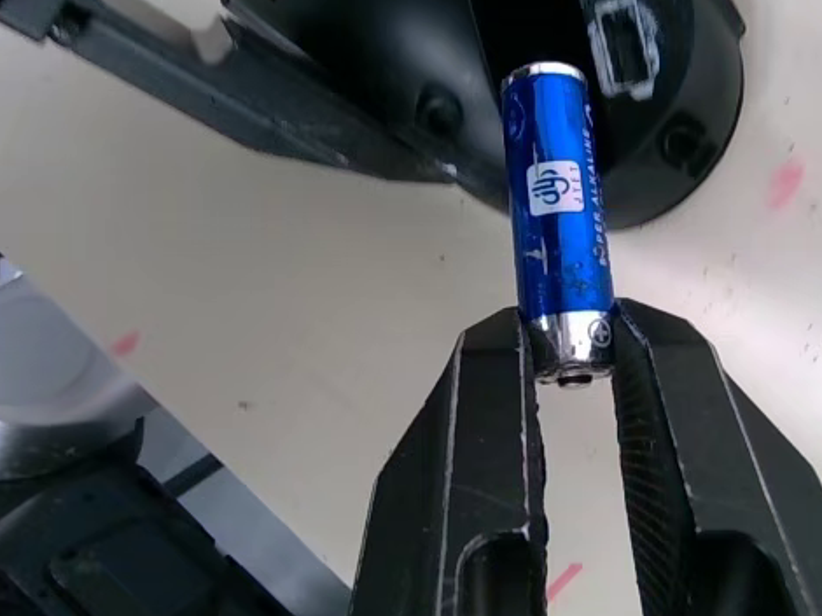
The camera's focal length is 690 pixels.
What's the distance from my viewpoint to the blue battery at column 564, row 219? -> 10cm
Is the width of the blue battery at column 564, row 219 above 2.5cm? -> No
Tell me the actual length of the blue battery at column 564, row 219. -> 5cm
